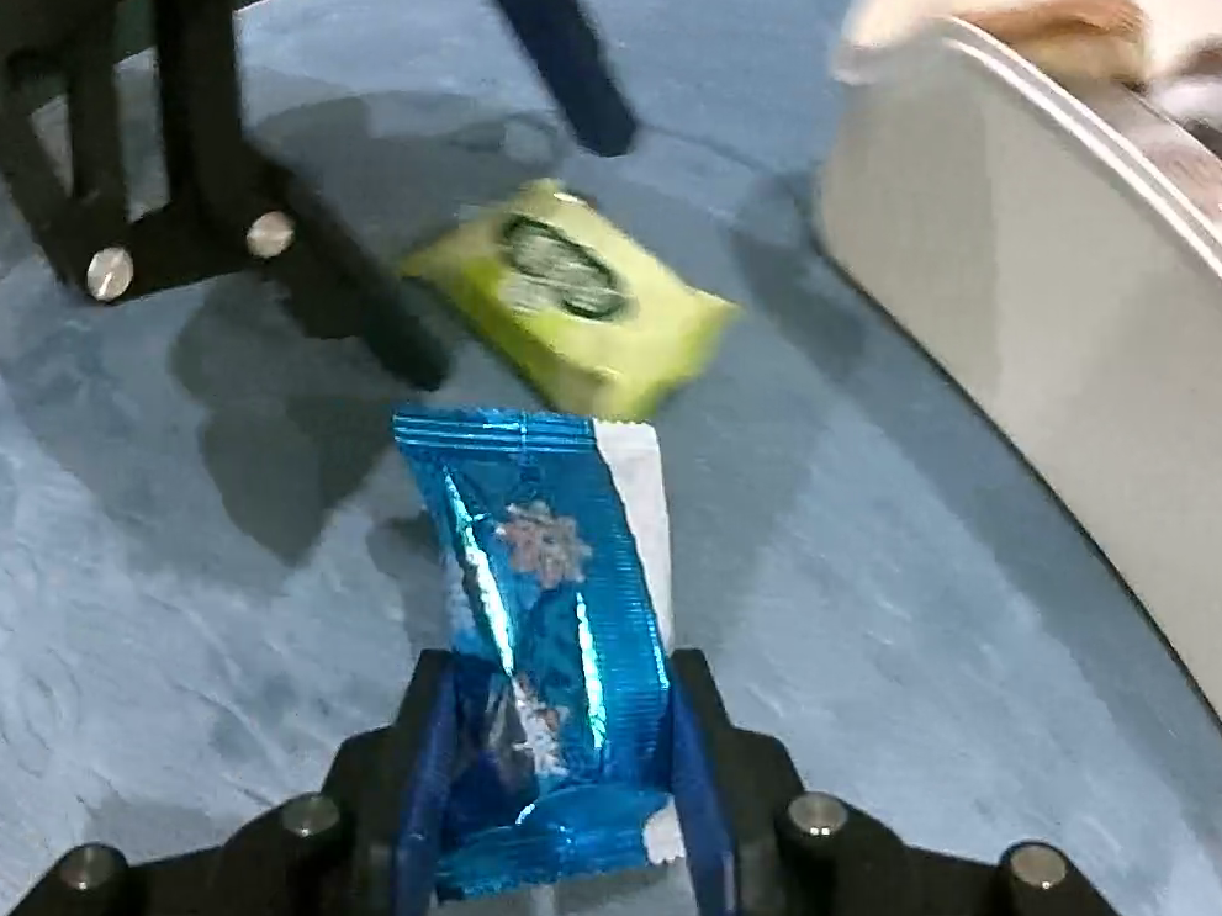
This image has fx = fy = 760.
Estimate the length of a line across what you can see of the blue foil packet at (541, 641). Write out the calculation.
Real size ≈ 3.2 cm
Edges: (453, 650), (660, 631)
Size in pixels = √((660 - 453)² + (650 - 631)²) = 208 px
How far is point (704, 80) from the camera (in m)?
0.21
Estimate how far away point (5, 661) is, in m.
0.13
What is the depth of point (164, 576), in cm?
13.8
